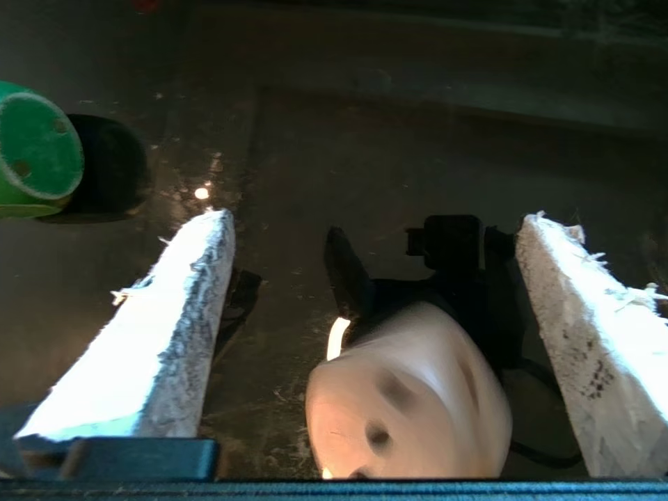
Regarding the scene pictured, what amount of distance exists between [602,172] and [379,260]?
0.093 meters

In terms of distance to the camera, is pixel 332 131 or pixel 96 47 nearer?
pixel 332 131

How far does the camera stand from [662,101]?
0.167 meters

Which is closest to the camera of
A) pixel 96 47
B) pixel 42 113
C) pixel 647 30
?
pixel 647 30

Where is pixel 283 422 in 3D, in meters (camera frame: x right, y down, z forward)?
(-0.022, 0.075, 0.193)

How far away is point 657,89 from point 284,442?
8.12 inches

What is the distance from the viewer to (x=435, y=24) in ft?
0.614

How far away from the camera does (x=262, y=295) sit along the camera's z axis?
7.81 inches

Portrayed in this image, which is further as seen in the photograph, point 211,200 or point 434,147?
point 211,200

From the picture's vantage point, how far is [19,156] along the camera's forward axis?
0.182m

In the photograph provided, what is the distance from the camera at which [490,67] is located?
182mm

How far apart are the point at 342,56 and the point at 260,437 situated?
17.1 cm

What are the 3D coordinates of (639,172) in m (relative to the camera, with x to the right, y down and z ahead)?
(0.116, -0.030, 0.168)

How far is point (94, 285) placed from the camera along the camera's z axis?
0.712ft

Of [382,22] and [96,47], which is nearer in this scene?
[382,22]

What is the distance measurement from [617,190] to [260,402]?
0.557ft

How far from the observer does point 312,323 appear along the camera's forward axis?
19.3 centimetres

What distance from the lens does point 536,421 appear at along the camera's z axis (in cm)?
17.2

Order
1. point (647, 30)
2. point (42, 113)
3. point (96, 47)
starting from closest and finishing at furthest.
point (647, 30)
point (42, 113)
point (96, 47)

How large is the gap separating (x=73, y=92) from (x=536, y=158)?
22.2cm

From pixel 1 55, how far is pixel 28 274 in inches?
4.68

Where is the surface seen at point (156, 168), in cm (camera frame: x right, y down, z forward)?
(-8.5, -3.9, 21.3)

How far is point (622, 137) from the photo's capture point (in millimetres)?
170
